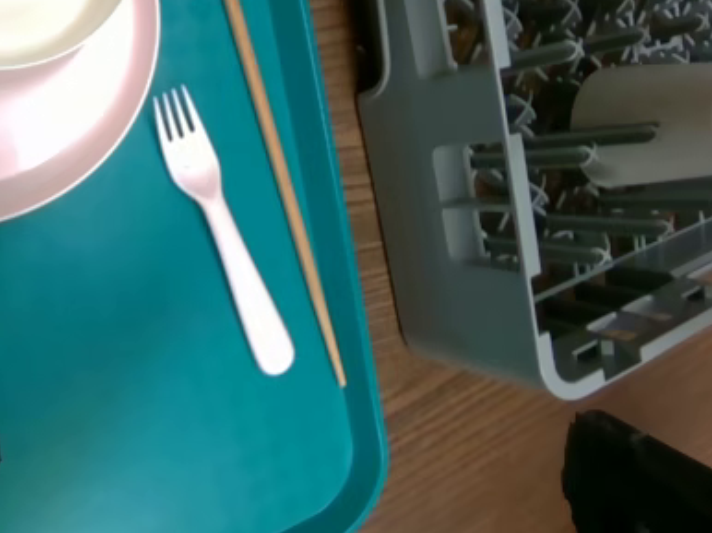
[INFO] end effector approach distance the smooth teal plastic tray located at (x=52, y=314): 162 millimetres.
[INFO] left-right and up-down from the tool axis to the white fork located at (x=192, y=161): Left: 44 millimetres / down: 32 millimetres.
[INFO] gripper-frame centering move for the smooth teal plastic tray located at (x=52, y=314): Left: 108 millimetres / down: 91 millimetres.
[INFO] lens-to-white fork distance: 298 millimetres.
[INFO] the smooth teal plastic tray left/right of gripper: Left.
